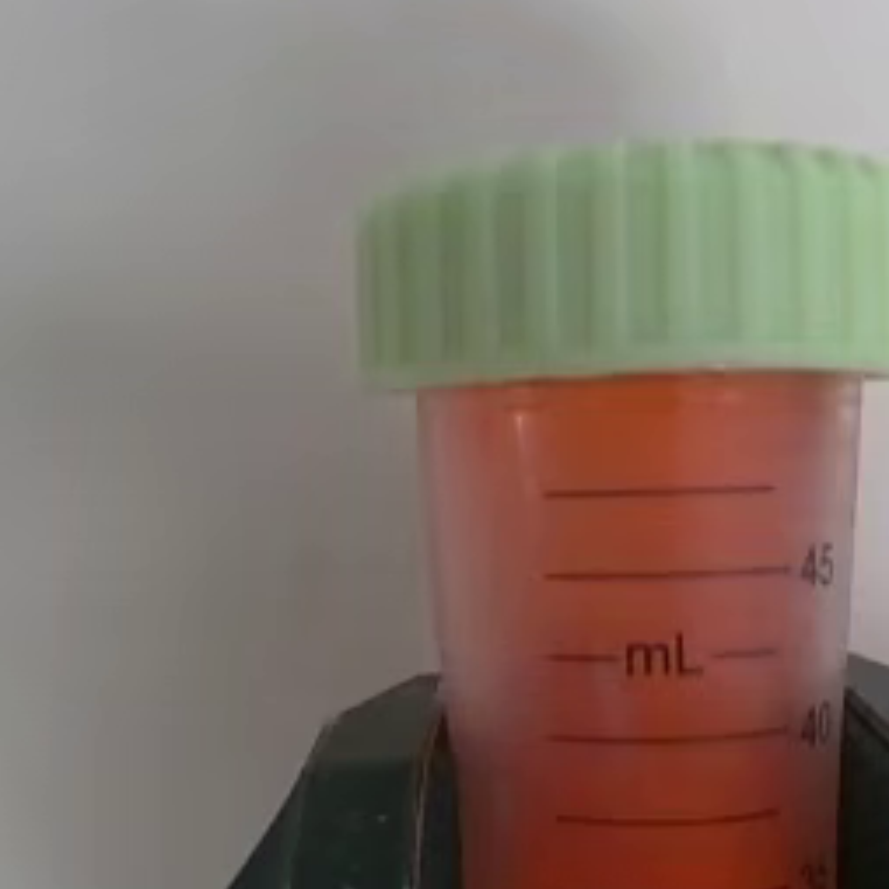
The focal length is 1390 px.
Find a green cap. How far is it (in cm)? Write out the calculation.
Position in the image: (645, 253)
Endpoints: (635, 143), (642, 367)
Size in the image = √((642 − 635)² + (367 − 143)²) = 224 px
Actual size ≈ 1.1 cm
Depth = focal length × actual size ÷ size in the image = 1390 × 1.1 ÷ 224 = 6.8 cm
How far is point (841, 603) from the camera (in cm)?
8.2
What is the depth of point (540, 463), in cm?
7.7
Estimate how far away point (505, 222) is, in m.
0.072
